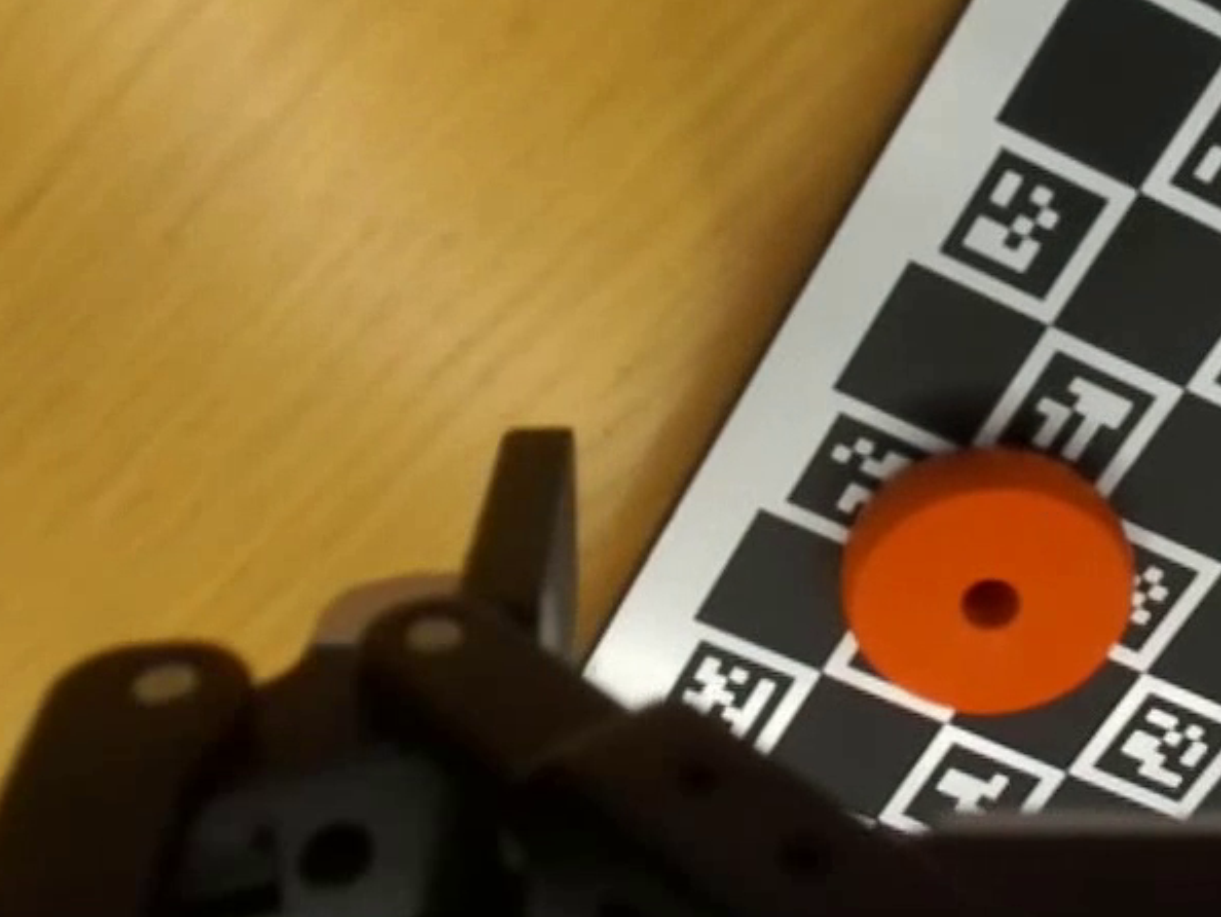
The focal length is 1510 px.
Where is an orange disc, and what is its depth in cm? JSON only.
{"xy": [991, 556], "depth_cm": 18.8}
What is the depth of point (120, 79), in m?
0.19
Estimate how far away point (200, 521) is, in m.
0.22
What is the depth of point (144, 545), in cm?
22.3
